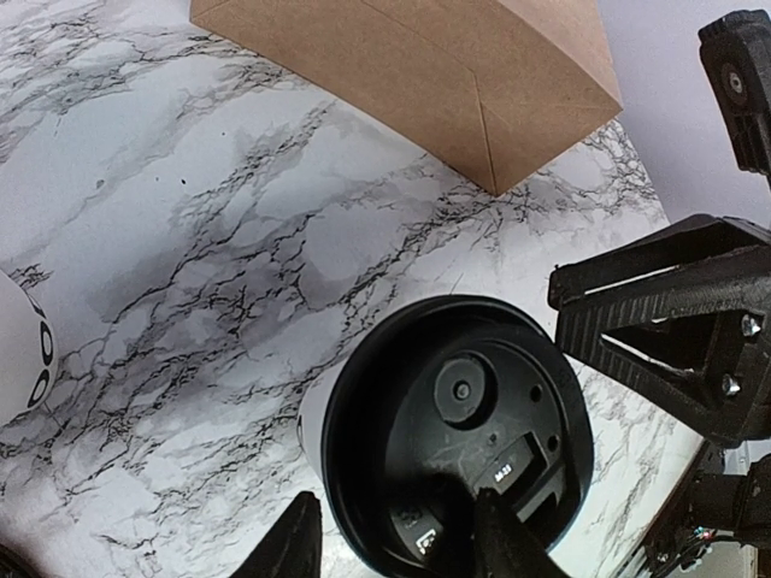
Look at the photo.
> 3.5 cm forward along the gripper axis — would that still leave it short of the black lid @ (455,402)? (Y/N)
N
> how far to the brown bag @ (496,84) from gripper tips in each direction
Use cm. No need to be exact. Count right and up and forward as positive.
6, 11, 17
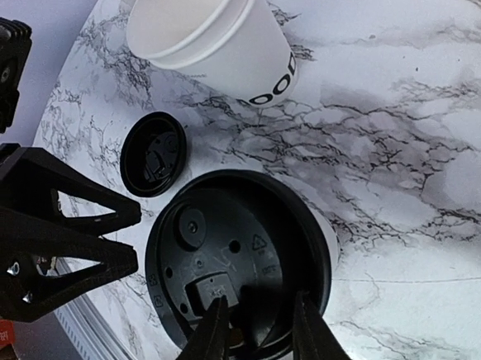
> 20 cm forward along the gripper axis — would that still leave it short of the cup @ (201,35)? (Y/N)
N
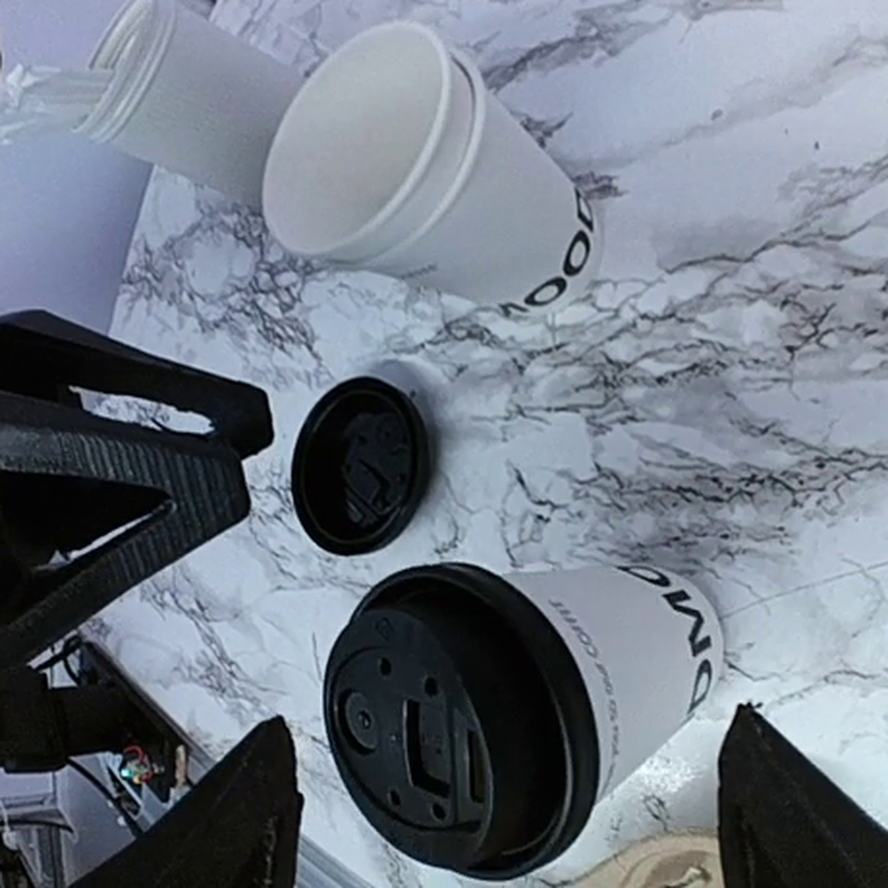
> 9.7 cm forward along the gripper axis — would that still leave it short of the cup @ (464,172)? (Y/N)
Y
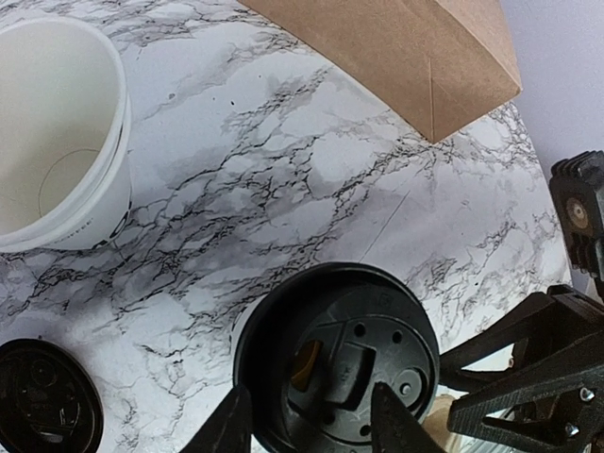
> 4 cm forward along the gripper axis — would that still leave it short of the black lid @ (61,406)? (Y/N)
N
